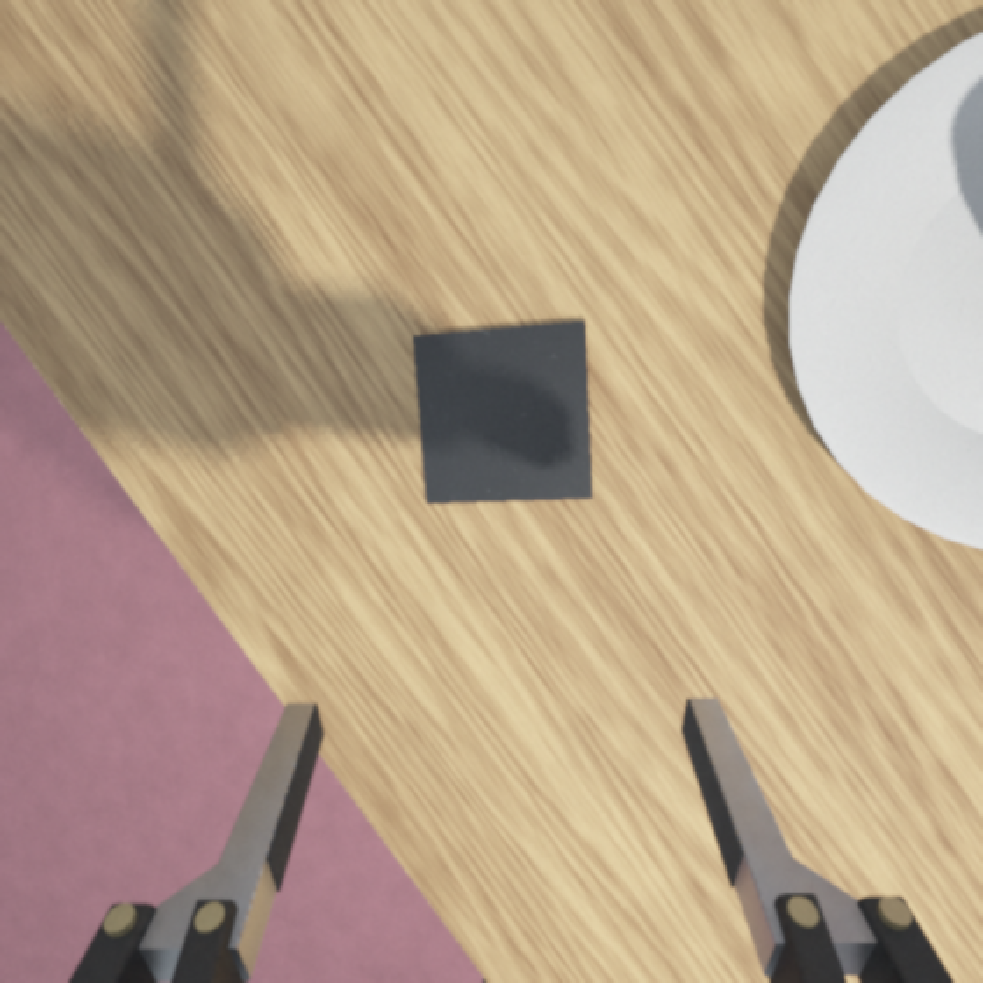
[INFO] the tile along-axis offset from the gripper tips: 12.3 centimetres
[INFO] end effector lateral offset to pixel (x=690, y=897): right 8.2 centimetres
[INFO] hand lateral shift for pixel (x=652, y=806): right 6.4 centimetres
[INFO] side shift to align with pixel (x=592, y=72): right 3.3 centimetres
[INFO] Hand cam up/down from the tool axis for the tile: up
